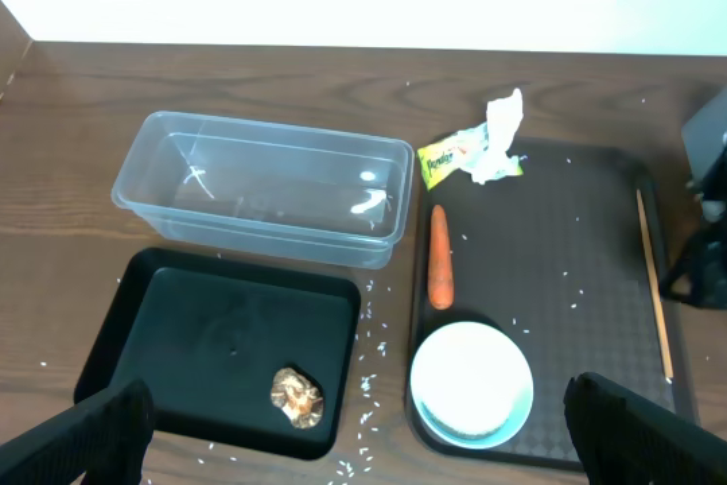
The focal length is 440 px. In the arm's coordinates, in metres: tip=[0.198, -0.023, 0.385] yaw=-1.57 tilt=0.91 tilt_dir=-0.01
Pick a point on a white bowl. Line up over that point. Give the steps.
White bowl: pixel (470, 364)
Going straight down, the gripper lands at: (354, 443)
Offset right in the image ~ 0.122 m
Offset up in the image ~ 0.076 m
Image right, in the arm's axes = (cos(yaw), sin(yaw)) = (cos(-1.57), sin(-1.57)) = (0.001, -1.000)
Image up, in the arm's axes = (-sin(yaw), cos(yaw)) = (1.000, 0.001)
Move = offset right * image right + offset up * image up = 0.122 * (0.001, -1.000) + 0.076 * (1.000, 0.001) = (0.076, -0.122) m
Target = tip + move = (0.198, -0.023) + (0.076, -0.122) = (0.274, -0.145) m
Length of the move = sqrt(0.076**2 + (-0.122)**2) = 0.144 m
Lined up already (within 0.02 m)? 0.144 >= 0.02, so no
